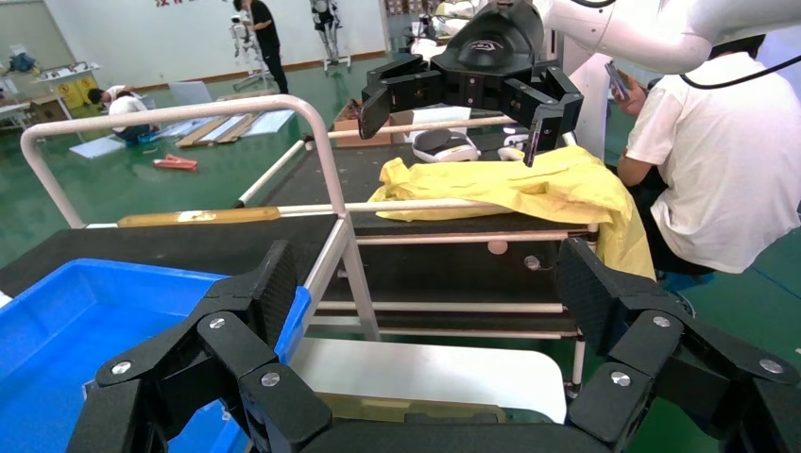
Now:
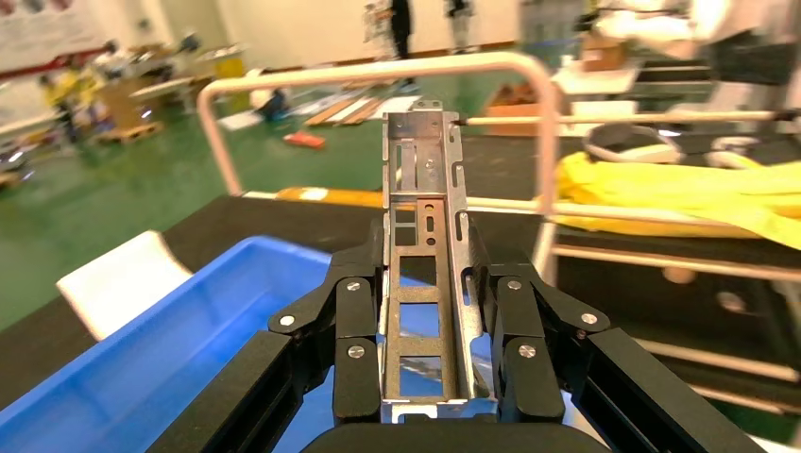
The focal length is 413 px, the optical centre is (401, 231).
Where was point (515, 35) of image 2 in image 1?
[384, 45]
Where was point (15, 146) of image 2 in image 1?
out of view
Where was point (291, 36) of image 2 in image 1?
[150, 52]
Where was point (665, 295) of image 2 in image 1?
[487, 265]
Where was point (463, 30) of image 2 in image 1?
[333, 42]
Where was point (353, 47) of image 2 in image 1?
[223, 62]
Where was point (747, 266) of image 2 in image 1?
[514, 233]
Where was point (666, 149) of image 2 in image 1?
[466, 149]
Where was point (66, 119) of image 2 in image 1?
out of view
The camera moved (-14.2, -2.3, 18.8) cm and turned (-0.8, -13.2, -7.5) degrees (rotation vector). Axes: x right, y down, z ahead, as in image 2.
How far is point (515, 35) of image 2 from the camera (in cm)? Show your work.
Same point in image 1: (384, 45)
Lens distortion: small
With the camera's turn undone = (384, 45) rotated by (0.8, 13.2, 7.5) degrees = (506, 39)
Shift in x = 506 - 515 = -9 px, too small to triangulate
Estimated depth ~ 656.1 cm
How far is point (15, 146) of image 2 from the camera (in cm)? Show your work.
Same point in image 1: out of view, so can't triangulate
Estimated depth ~ 469.4 cm
